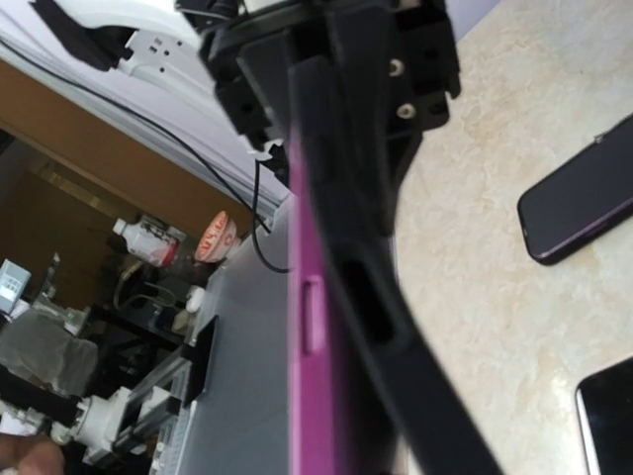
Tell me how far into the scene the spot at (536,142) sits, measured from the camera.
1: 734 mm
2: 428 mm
2
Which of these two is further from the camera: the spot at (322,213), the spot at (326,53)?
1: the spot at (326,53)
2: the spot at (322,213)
1
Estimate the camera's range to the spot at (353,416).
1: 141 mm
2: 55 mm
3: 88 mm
3
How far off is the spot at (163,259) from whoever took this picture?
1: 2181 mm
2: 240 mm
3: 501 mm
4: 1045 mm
4
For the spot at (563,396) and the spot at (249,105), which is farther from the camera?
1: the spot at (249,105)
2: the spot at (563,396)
2
